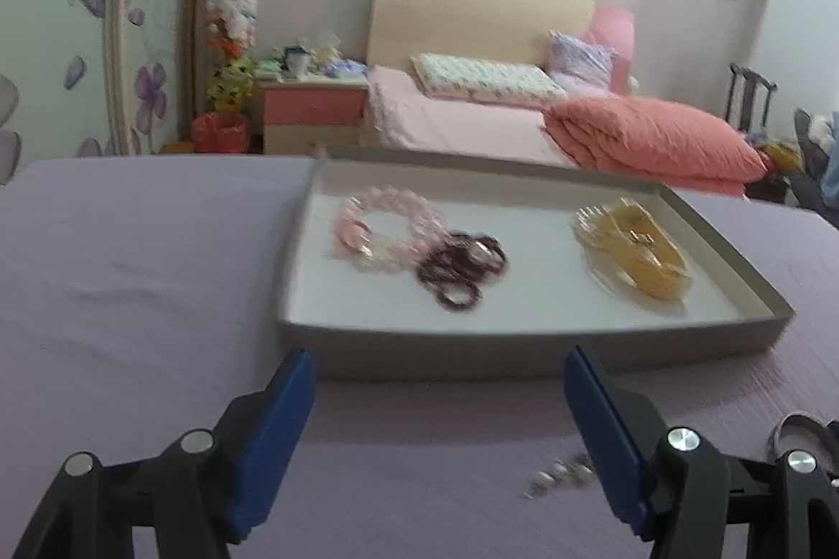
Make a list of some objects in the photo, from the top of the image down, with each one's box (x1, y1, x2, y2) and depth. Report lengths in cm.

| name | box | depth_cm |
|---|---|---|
| white patterned pillow | [413, 54, 567, 109] | 185.5 |
| pink bed | [368, 66, 575, 167] | 151.0 |
| pink nightstand | [256, 76, 368, 154] | 182.3 |
| folded pink quilt | [544, 97, 766, 195] | 121.4 |
| red trash bin | [191, 112, 251, 154] | 163.4 |
| white rectangular tray | [280, 148, 793, 380] | 22.8 |
| pink bead bracelet | [334, 187, 447, 270] | 27.8 |
| yellow hair clip | [573, 198, 691, 301] | 32.5 |

